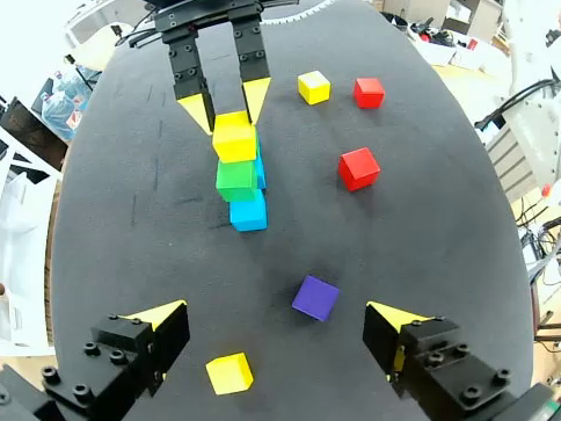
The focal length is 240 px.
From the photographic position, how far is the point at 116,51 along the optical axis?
0.447 meters

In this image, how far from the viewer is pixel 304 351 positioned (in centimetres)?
19.9

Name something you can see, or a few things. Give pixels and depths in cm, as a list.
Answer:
- purple cube (315, 296): 18.9 cm

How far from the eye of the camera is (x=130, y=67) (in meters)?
0.392

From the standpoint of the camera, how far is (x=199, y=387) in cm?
18.8

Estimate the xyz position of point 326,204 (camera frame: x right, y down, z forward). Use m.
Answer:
(0.047, -0.006, 0.249)

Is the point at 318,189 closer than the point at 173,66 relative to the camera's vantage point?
No

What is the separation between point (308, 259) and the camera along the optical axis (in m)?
0.230

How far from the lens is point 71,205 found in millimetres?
277

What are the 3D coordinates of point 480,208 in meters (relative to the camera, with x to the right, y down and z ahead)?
(0.253, -0.005, 0.232)

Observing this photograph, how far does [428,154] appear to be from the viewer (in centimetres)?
26.2

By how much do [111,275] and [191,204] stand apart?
0.136m

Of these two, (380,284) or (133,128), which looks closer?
(380,284)

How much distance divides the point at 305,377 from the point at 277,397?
0.113 ft

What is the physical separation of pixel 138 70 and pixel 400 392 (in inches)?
22.95

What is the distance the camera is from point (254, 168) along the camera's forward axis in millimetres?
208

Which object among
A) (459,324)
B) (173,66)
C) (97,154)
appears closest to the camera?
(173,66)

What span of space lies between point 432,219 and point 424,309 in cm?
9.8
